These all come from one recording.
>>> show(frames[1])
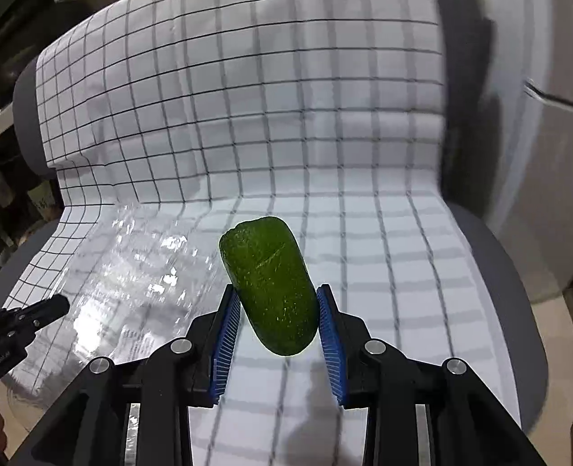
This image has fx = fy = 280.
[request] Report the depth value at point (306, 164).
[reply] 37.0 centimeters
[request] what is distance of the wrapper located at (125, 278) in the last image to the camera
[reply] 29.0 centimeters
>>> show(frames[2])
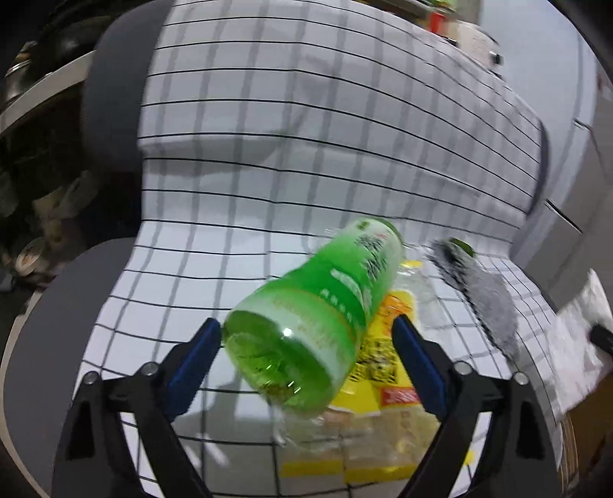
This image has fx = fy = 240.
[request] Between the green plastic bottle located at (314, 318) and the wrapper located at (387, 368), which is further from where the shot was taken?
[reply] the wrapper
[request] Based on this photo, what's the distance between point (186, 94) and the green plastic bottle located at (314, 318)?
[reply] 26.6 centimeters
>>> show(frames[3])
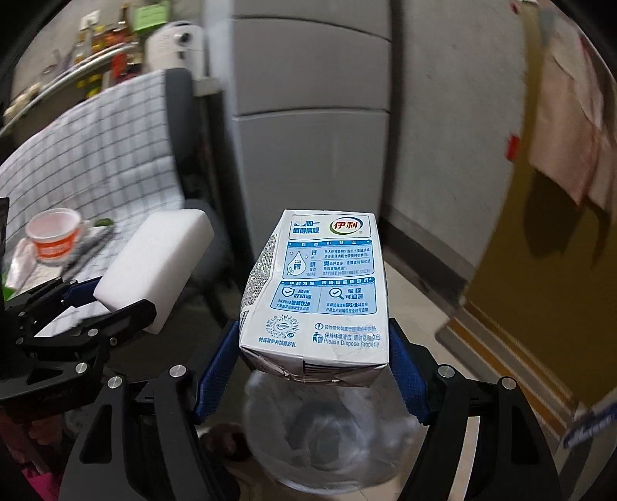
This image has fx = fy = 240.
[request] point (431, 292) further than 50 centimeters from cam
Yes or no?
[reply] yes
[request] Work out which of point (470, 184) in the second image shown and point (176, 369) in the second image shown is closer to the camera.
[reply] point (176, 369) in the second image shown
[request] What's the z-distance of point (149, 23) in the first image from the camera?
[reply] 26.9 centimeters
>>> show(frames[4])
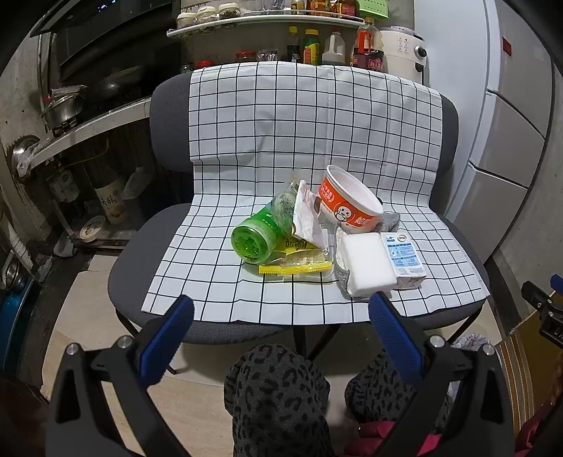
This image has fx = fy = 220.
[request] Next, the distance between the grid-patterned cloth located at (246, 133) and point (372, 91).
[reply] 34.3 centimeters
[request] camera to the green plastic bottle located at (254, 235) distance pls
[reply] 31.8 centimeters
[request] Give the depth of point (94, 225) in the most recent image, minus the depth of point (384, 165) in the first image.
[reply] 65.1 centimeters
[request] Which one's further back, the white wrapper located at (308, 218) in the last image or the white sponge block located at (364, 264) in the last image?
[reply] the white wrapper
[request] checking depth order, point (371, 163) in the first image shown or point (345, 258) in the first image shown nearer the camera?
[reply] point (345, 258) in the first image shown
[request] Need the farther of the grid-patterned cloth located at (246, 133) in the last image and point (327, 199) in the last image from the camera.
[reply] the grid-patterned cloth located at (246, 133) in the last image
